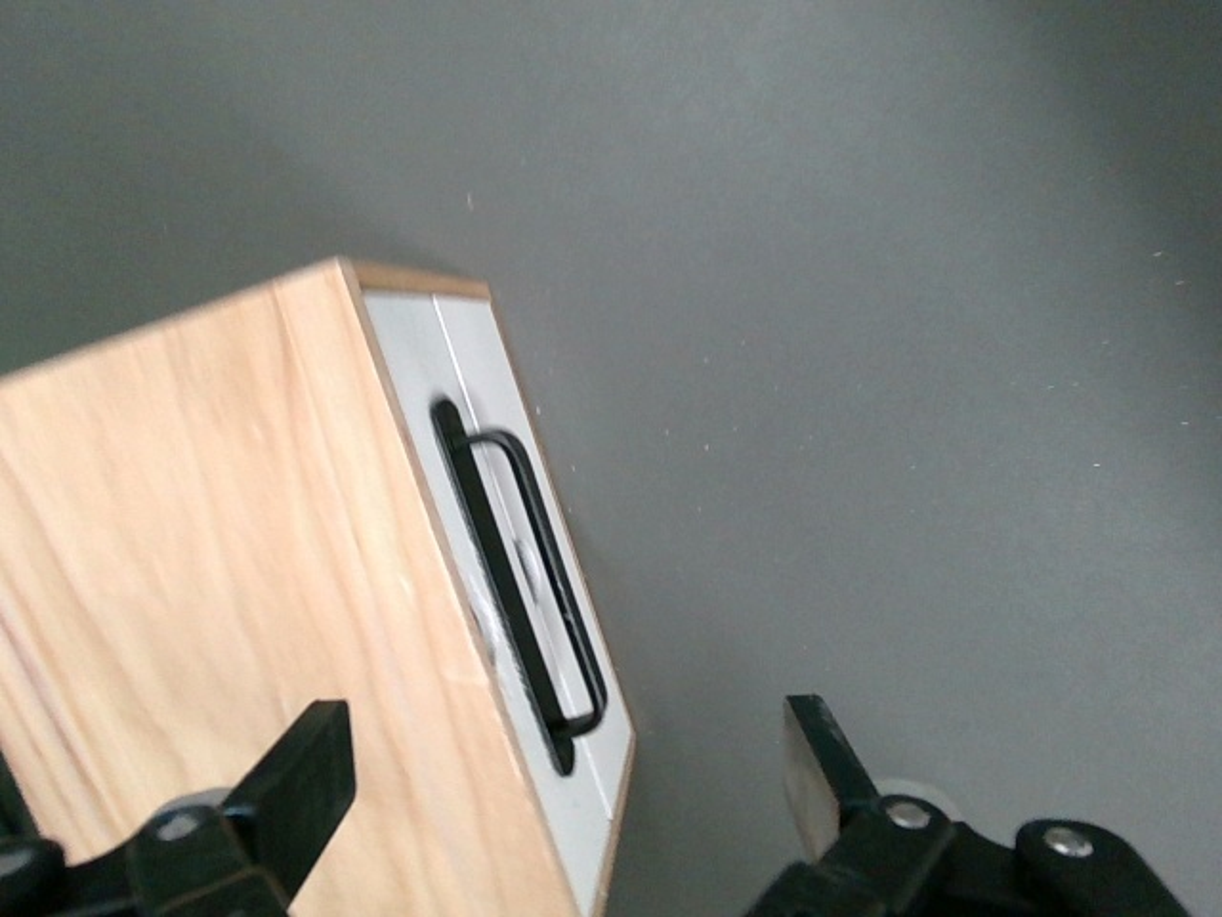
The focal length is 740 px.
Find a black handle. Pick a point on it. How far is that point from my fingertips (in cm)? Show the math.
Where the fingertips would meet: pixel (570, 746), depth ~ 16.4 cm
Black handle: pixel (562, 726), depth ~ 38.7 cm
Forward = object depth - fingertip depth = 38.7 - 16.4 = 22.3 cm
Right of the fingertips ~ -1.8 cm
Down from the fingertips ~ 7.4 cm
Straight-line distance = sqrt(forward**2 + right**2 + down**2) = sqrt(22.3**2 + (-1.8)**2 + 7.4**2) = 23.6 cm
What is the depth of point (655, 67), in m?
0.47
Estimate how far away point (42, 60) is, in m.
0.52
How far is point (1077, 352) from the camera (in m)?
0.47
